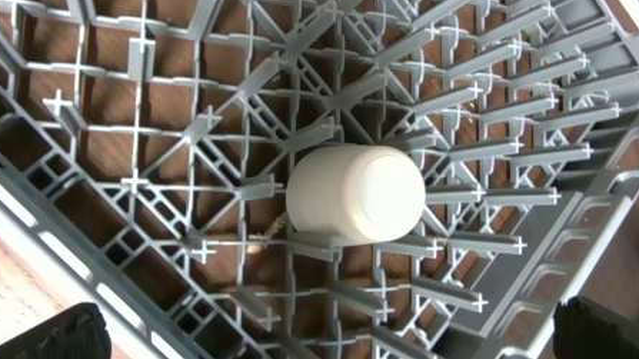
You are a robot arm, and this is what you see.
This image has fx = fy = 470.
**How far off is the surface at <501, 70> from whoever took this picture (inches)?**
17.7 in

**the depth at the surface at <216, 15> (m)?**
0.317 m

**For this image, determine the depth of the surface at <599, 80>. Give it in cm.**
47.0 cm

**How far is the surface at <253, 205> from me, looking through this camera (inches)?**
14.1 in

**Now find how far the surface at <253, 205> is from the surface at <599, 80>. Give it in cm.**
37.8 cm

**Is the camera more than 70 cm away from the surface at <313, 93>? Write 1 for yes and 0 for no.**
0

